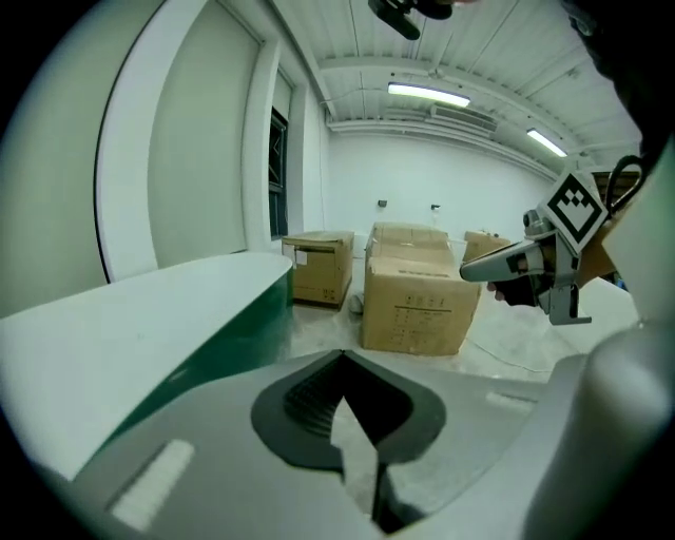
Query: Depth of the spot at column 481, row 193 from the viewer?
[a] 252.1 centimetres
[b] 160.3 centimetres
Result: a
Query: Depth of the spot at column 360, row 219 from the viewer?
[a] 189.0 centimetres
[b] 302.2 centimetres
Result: b
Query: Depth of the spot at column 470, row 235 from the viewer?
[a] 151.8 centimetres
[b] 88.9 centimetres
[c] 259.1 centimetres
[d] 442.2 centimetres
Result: c
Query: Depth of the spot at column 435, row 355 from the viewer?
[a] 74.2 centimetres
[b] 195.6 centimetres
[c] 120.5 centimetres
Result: a
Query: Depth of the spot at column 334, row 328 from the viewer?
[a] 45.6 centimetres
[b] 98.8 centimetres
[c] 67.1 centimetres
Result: b
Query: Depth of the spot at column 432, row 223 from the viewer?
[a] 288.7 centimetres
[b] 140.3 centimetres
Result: a
